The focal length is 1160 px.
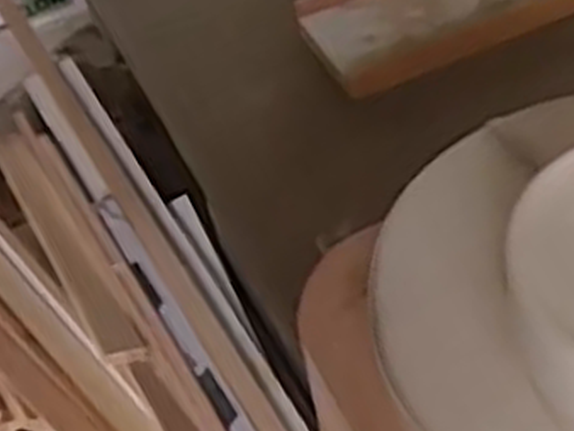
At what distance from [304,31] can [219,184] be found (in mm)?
143

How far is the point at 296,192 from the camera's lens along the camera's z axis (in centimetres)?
93.6

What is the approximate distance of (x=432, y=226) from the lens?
2.035 feet

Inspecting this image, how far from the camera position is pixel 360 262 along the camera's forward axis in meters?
0.62

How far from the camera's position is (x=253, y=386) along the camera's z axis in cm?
158.9

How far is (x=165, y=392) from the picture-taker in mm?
1623

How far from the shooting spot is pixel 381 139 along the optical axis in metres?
0.94

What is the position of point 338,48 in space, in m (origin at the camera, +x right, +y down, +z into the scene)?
(0.043, -0.135, 0.960)

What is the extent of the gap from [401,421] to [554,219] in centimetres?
12.3

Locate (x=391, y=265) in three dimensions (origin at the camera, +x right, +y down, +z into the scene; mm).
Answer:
(55, 26, 614)

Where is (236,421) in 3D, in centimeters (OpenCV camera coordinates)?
(-6.7, 27.7, 156.3)

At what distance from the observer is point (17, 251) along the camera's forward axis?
72.28 inches

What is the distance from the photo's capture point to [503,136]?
0.64 m

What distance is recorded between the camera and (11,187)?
6.476 feet
